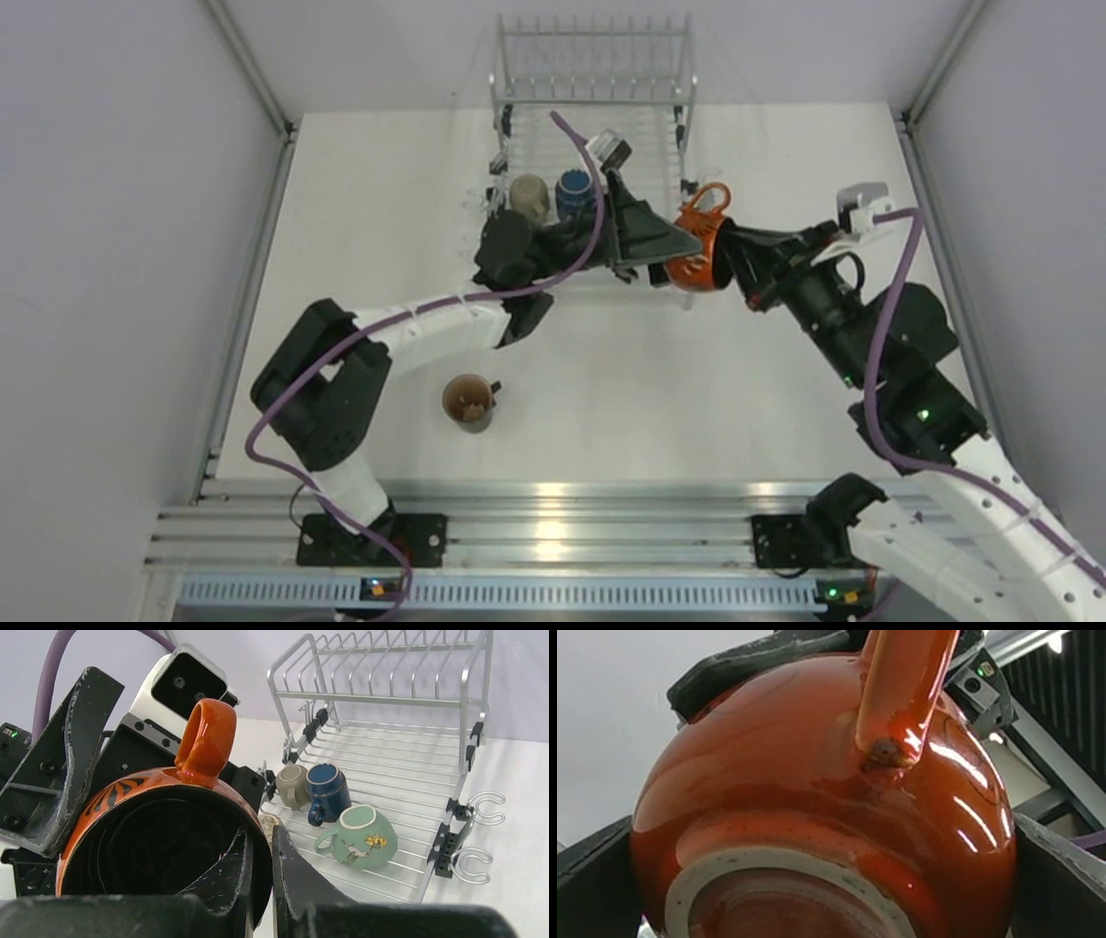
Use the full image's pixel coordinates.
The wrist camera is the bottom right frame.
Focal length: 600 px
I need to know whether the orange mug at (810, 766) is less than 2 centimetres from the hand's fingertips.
No
